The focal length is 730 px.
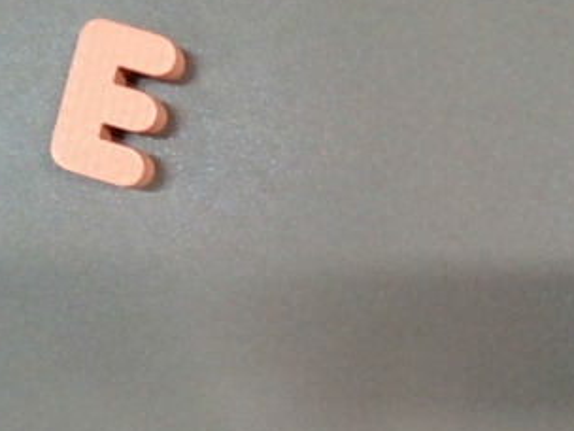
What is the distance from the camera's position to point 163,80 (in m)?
0.157

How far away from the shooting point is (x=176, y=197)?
0.160 m

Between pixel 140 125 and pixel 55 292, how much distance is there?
42 mm

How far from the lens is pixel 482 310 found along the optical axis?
0.150 metres

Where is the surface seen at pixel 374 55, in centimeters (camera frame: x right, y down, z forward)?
(1.9, -3.3, 15.4)

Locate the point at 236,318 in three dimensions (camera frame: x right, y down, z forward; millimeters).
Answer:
(-10, 22, 158)

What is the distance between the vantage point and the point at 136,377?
0.528ft

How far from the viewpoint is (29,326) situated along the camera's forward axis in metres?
0.164

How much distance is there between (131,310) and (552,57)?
0.340ft

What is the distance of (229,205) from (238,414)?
4.5cm

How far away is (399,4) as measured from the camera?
0.503 feet

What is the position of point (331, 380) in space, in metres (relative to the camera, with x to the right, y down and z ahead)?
(0.010, 0.035, 0.155)

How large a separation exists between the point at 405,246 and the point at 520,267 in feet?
0.081

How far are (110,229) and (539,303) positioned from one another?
9.3 cm

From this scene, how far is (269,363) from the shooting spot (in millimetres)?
157

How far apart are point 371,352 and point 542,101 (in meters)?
0.064

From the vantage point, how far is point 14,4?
0.165 m

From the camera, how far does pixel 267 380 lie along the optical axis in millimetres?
157
